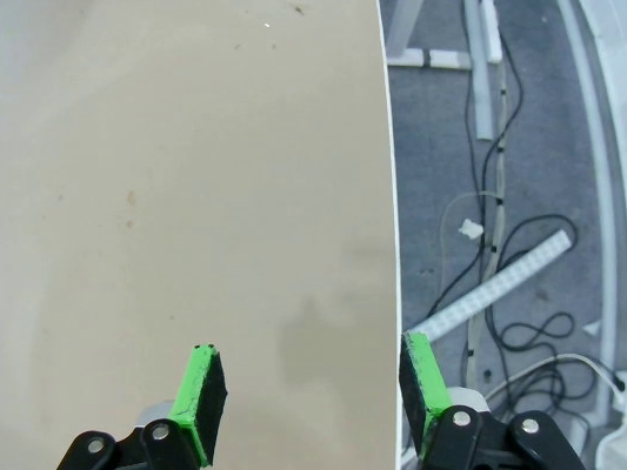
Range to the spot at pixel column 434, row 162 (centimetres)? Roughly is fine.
123 centimetres or so.
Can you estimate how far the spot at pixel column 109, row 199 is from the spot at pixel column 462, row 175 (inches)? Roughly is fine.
I'd say 43 inches.
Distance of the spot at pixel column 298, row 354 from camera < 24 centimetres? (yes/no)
no
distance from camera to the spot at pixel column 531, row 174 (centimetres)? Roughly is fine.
The spot at pixel column 531, row 174 sits about 121 centimetres away.
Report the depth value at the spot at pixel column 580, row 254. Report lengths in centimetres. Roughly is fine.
Maybe 119 centimetres.
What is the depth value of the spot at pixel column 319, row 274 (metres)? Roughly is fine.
0.34 metres, roughly.
